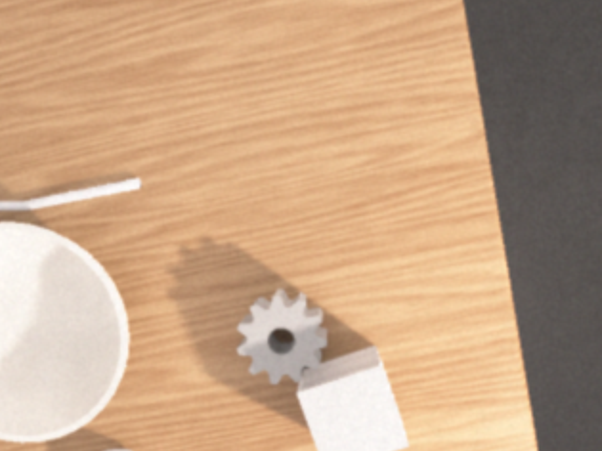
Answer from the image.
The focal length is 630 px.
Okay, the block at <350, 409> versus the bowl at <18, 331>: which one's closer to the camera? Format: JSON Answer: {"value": "block"}
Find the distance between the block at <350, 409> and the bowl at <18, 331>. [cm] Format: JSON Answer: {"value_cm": 17.5}
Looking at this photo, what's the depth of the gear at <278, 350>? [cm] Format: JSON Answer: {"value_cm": 29.8}
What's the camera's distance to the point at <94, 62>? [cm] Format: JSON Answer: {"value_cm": 31.6}
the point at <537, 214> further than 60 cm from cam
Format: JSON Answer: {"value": true}
